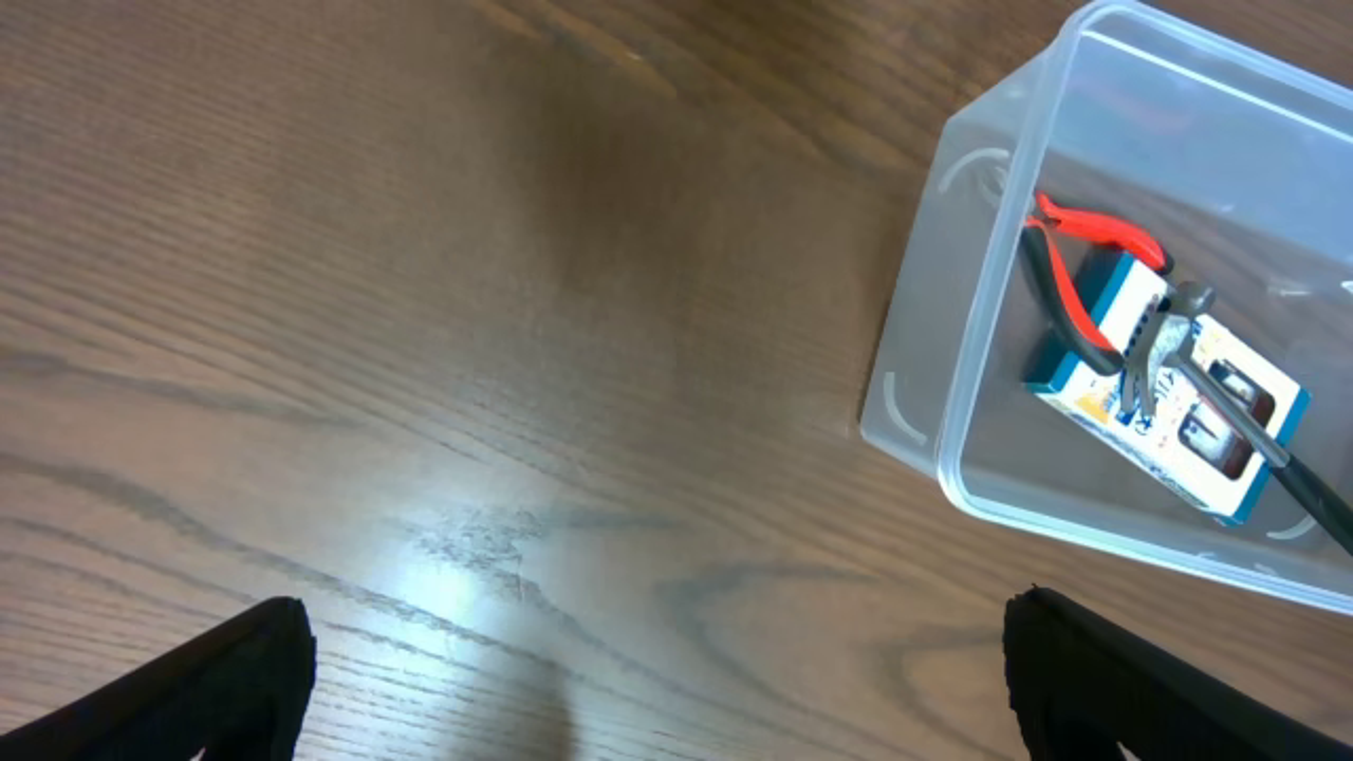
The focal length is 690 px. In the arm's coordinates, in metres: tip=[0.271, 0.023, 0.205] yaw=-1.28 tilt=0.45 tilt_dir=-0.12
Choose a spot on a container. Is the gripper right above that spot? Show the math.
Container: at (1153, 123)
Spot straight below the gripper: (589, 434)
Error right in the picture ~ 0.239 m
Error up in the picture ~ 0.139 m
Picture right, in the arm's axes = (cos(yaw), sin(yaw)) = (cos(-1.28), sin(-1.28)) = (0.287, -0.958)
Picture up, in the arm's axes = (-sin(yaw), cos(yaw)) = (0.958, 0.287)
Move = error right * picture right + error up * picture up = 0.239 * (0.287, -0.958) + 0.139 * (0.958, 0.287) = (0.202, -0.189) m
New position = tip + move = (0.271, 0.023) + (0.202, -0.189) = (0.473, -0.166) m
Length of the move = sqrt(0.202**2 + (-0.189)**2) = 0.277 m
Lined up (within 0.02 m)? 0.277 >= 0.02, so no
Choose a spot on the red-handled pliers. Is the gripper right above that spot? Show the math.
Red-handled pliers: at (1087, 225)
Spot straight below the gripper: (589, 434)
Error right in the picture ~ 0.239 m
Error up in the picture ~ 0.102 m
Picture right, in the arm's axes = (cos(yaw), sin(yaw)) = (cos(-1.28), sin(-1.28)) = (0.287, -0.958)
Picture up, in the arm's axes = (-sin(yaw), cos(yaw)) = (0.958, 0.287)
Move = error right * picture right + error up * picture up = 0.239 * (0.287, -0.958) + 0.102 * (0.958, 0.287) = (0.166, -0.200) m
New position = tip + move = (0.271, 0.023) + (0.166, -0.200) = (0.437, -0.177) m
Length of the move = sqrt(0.166**2 + (-0.200)**2) = 0.260 m
Lined up (within 0.02 m)? 0.260 >= 0.02, so no
